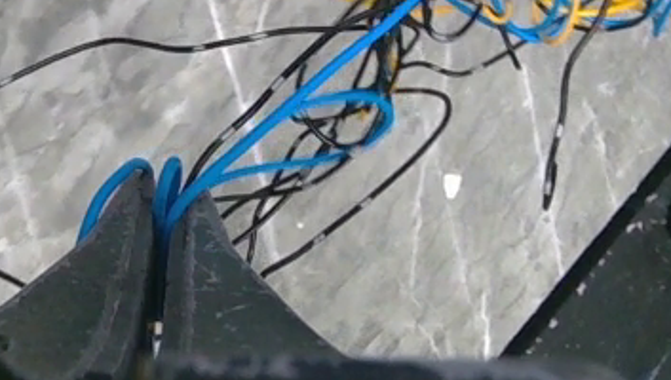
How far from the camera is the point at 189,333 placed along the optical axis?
3.18 inches

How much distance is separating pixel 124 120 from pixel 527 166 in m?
0.175

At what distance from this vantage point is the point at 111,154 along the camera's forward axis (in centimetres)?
25.1

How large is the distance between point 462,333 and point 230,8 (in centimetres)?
16.2

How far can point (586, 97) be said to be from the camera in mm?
366

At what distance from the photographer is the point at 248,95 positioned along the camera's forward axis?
27.4 cm

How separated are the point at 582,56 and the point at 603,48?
0.043ft

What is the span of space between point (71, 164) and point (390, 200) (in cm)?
12.3

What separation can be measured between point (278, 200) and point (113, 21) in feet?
0.278

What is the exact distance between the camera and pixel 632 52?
1.242ft

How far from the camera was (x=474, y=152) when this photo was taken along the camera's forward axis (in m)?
0.334

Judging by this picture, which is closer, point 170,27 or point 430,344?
point 170,27

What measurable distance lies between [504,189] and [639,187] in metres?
0.093

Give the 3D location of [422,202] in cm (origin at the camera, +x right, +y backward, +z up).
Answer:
(3.2, -32.3, -0.4)

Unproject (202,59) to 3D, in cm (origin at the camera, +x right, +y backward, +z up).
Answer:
(-4.4, -26.3, 4.3)

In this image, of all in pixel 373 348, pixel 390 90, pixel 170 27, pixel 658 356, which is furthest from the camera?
pixel 658 356

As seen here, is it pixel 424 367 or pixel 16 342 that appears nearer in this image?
pixel 424 367

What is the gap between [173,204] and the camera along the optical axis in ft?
0.411

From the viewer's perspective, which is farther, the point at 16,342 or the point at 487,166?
the point at 487,166

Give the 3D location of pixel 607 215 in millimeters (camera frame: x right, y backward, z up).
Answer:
(116, -382, -10)

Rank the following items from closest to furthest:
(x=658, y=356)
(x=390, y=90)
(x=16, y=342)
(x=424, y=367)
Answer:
1. (x=424, y=367)
2. (x=16, y=342)
3. (x=390, y=90)
4. (x=658, y=356)

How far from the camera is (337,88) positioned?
0.962ft

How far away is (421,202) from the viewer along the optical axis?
1.060 ft
